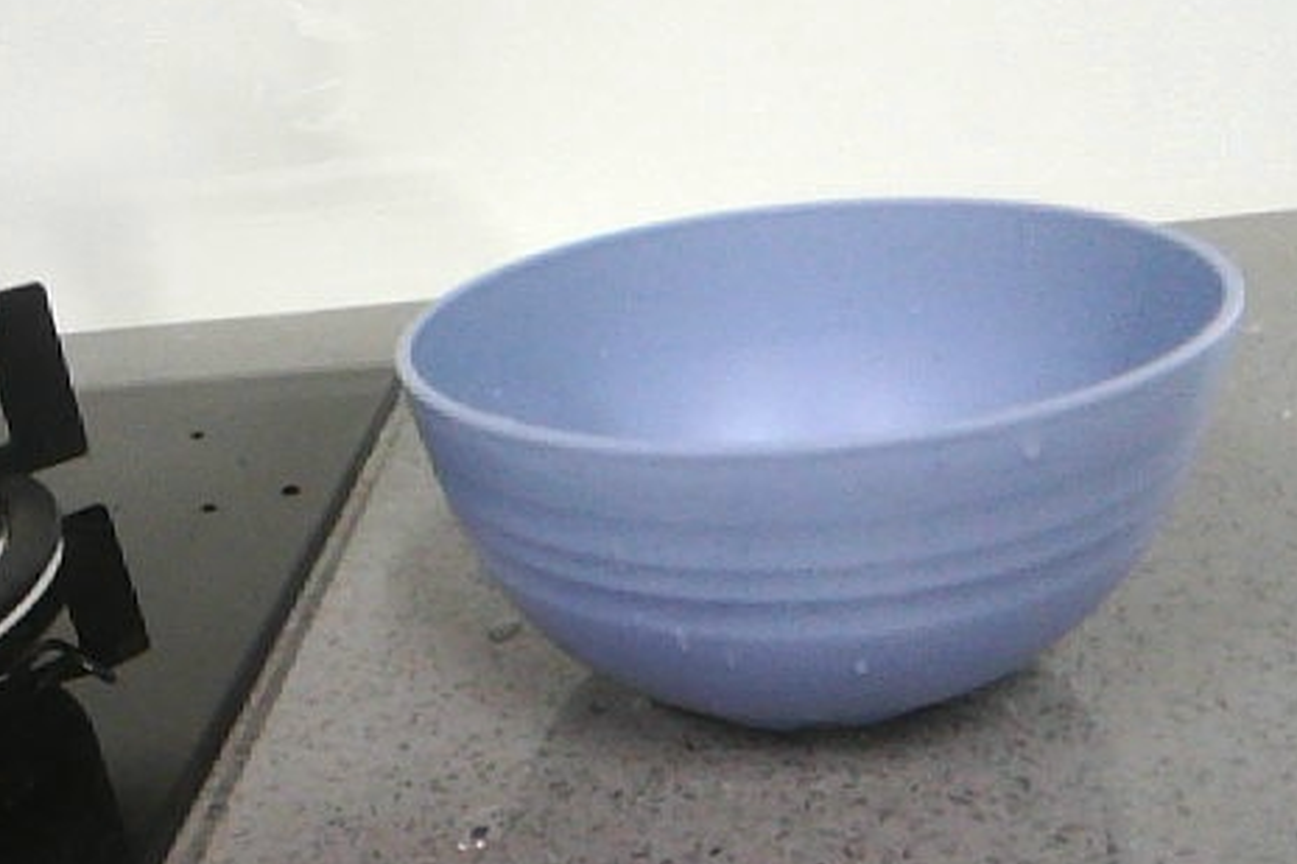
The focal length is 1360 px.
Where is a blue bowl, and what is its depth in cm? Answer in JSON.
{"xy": [828, 451], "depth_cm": 18.9}
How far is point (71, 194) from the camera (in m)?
0.565
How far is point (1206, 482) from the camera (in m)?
0.334
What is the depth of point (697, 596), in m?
0.210
